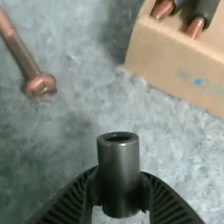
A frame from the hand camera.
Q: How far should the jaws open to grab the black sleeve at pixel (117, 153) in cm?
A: 2.2
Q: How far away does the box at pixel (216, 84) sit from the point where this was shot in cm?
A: 14.6
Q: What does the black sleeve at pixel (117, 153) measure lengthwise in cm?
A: 4.0
